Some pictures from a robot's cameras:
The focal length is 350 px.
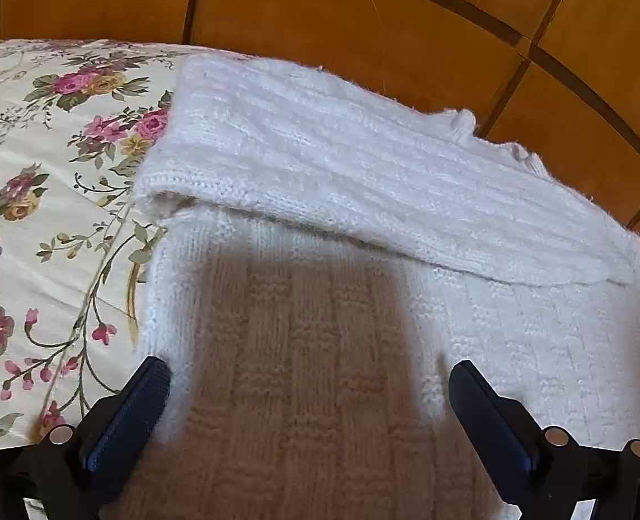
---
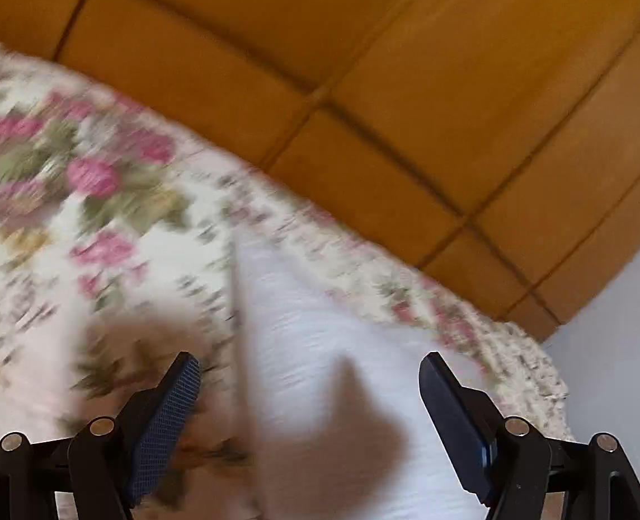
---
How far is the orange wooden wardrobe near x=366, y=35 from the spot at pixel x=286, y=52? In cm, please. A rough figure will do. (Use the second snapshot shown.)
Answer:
12 cm
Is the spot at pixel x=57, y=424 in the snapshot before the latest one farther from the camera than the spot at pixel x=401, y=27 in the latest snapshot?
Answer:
nope
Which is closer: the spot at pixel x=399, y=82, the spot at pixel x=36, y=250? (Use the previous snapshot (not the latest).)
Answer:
the spot at pixel x=36, y=250
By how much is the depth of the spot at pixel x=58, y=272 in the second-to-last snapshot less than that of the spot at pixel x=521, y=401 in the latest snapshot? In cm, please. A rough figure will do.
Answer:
46 cm
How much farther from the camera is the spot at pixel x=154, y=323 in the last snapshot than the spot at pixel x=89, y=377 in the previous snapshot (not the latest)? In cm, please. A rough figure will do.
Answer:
10 cm
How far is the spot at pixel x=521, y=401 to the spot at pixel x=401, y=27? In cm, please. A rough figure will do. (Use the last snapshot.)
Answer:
72 cm
